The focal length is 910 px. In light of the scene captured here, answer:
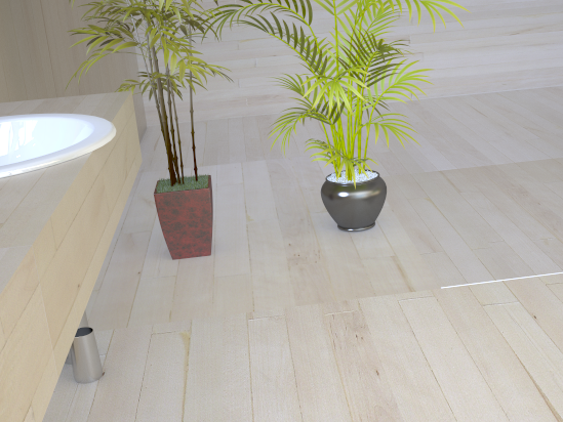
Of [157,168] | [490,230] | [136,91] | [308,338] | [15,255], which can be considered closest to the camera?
[15,255]

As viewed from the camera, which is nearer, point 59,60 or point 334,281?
point 334,281

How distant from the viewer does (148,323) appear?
286cm

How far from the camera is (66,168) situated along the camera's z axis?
4.88 ft

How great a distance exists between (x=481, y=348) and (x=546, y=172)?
9.38 feet

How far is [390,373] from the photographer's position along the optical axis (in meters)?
2.35

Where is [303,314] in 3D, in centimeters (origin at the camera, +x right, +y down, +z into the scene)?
(7, 32, 279)

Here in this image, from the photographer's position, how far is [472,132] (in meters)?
6.23

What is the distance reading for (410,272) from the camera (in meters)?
3.03

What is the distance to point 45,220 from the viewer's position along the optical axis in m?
1.20

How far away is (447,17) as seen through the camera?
7471mm

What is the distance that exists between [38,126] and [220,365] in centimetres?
90

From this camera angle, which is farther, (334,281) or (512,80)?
(512,80)

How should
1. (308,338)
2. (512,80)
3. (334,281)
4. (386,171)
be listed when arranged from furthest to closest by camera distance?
(512,80), (386,171), (334,281), (308,338)

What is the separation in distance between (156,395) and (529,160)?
3.57 m

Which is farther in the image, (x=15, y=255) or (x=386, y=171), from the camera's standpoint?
(x=386, y=171)

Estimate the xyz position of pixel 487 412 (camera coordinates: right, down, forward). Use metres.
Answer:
(0.49, 0.48, 2.10)

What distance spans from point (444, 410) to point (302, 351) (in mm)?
526

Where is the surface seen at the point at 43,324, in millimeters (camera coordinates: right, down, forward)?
(-281, 135, 1111)

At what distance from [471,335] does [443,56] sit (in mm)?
5375

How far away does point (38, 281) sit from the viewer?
111 centimetres

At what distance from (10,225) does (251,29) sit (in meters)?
6.40

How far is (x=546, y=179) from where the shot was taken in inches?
193
